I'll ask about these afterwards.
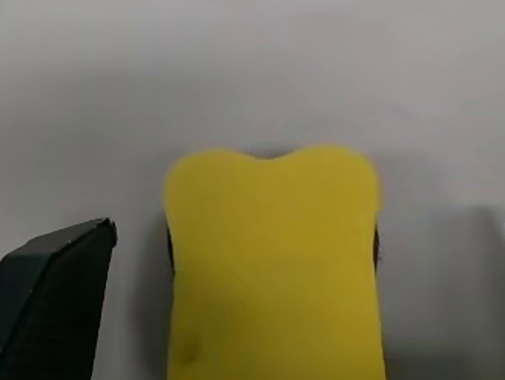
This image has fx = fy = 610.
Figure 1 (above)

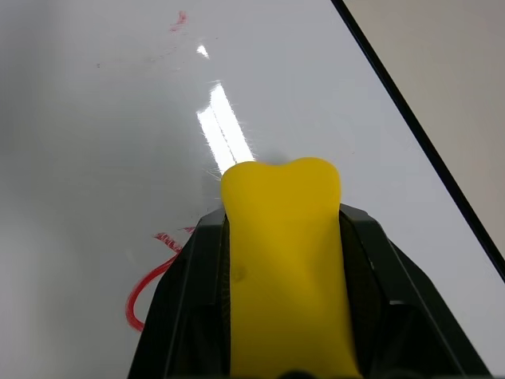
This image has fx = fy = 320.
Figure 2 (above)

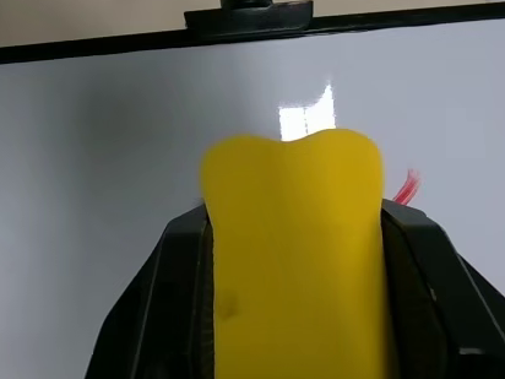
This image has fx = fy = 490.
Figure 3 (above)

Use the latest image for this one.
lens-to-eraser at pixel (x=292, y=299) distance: 8.1 cm
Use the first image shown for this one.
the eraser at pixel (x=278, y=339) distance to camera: 8.8 cm
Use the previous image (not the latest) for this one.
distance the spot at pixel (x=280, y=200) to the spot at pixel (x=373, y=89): 7.4 cm
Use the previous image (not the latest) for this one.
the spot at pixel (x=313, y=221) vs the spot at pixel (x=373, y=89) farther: the spot at pixel (x=373, y=89)
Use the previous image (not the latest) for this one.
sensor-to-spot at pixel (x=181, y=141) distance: 12.4 cm
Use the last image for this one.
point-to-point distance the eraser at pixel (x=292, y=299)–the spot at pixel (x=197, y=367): 2.3 cm
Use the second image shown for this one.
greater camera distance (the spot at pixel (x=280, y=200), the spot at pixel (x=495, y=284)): the spot at pixel (x=495, y=284)
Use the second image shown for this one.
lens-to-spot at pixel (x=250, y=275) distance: 7.9 cm
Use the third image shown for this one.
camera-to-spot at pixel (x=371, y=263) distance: 8.8 cm
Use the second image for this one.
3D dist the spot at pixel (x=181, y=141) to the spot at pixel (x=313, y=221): 6.5 cm
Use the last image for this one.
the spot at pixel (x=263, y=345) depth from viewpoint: 8.0 cm
